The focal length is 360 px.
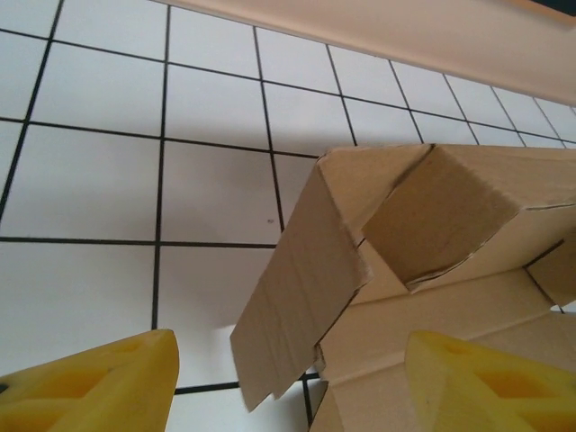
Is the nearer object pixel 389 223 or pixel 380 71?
pixel 389 223

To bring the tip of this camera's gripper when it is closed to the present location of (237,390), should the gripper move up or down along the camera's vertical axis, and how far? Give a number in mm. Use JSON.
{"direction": "down", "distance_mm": 77}

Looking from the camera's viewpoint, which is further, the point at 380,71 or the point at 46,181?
the point at 380,71

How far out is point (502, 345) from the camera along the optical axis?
313 mm

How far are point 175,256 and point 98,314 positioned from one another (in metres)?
0.06

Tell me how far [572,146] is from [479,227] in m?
0.60

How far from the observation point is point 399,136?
1.388ft

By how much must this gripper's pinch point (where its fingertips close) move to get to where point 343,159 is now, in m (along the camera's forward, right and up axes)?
(0.036, 0.019, 0.055)

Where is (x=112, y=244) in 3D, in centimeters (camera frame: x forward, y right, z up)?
(24.8, -12.2, -1.8)

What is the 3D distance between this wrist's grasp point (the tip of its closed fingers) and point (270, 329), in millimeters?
83

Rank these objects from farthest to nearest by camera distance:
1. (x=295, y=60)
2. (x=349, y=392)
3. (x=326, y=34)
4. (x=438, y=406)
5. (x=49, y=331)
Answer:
(x=326, y=34) > (x=295, y=60) > (x=349, y=392) > (x=49, y=331) > (x=438, y=406)

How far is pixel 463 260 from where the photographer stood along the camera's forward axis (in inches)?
5.37

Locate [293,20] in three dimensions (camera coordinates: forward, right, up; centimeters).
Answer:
(46.4, 1.0, 25.9)

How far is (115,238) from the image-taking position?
9.87 inches

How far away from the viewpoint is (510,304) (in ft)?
1.13

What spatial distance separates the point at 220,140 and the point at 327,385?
0.22 metres

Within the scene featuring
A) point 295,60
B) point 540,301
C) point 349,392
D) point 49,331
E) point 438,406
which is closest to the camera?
point 438,406

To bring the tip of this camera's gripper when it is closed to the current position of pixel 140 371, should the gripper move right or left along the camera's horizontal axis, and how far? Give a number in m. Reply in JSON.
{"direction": "left", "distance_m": 0.031}

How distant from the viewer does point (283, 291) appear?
157 millimetres

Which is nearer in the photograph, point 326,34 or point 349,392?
point 349,392

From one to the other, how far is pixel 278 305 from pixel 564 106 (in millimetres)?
732

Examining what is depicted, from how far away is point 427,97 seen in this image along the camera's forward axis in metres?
0.49

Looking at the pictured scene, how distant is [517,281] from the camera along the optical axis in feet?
1.19

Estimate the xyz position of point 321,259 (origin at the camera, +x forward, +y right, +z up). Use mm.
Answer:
(129, 13, -15)

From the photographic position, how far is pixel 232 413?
8.68 inches

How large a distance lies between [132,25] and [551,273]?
1.639ft

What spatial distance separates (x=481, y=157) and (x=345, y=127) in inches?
10.23
